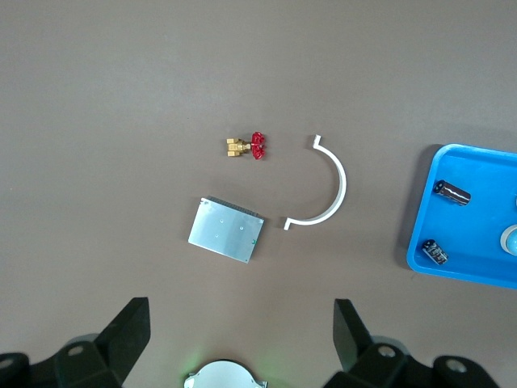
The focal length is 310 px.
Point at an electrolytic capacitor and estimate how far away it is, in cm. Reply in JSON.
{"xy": [442, 187], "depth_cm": 60.5}
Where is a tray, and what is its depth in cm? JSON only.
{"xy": [467, 230], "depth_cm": 64.3}
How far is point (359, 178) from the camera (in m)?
0.63
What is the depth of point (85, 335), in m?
0.73
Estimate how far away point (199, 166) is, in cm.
64.0
